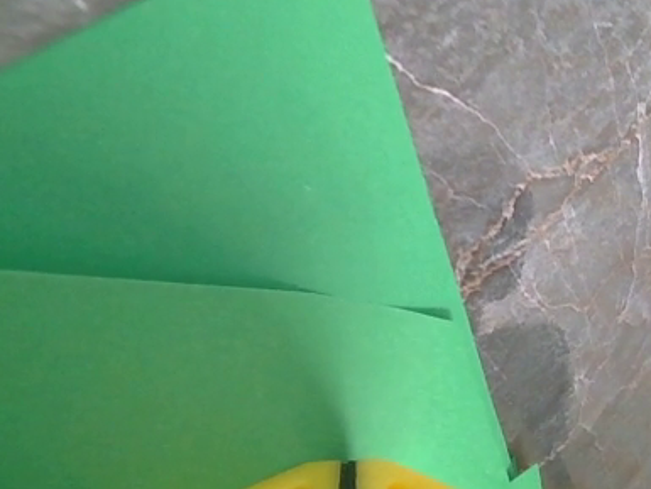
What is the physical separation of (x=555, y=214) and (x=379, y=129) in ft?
0.150

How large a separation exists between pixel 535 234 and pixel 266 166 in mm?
56

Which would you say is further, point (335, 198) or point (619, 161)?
point (619, 161)

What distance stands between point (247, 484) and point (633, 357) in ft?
0.328

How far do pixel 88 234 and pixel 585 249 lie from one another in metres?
0.091

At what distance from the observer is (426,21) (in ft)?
0.275

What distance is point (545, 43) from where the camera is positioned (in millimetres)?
99

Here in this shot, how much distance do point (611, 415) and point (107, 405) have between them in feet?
0.380

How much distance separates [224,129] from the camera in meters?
0.069

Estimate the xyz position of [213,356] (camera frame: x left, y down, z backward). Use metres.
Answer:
(0.013, 0.013, -0.076)

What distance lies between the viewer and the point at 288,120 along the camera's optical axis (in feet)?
0.239

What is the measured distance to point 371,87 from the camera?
79 mm

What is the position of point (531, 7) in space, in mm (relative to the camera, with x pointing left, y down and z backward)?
(-30, -34, -95)

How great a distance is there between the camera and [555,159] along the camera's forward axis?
4.26 inches

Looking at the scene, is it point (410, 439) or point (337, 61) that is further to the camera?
point (410, 439)

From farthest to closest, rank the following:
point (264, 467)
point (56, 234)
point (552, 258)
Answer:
point (552, 258) > point (264, 467) > point (56, 234)

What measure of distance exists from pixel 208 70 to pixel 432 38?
3.3 cm

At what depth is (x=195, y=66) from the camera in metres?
0.065

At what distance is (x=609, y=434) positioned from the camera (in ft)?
0.482

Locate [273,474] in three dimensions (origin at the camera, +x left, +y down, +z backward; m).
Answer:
(0.007, 0.029, -0.084)

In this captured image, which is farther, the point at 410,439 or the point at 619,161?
the point at 619,161

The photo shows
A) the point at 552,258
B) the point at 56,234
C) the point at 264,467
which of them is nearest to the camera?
the point at 56,234

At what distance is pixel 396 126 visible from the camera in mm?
83
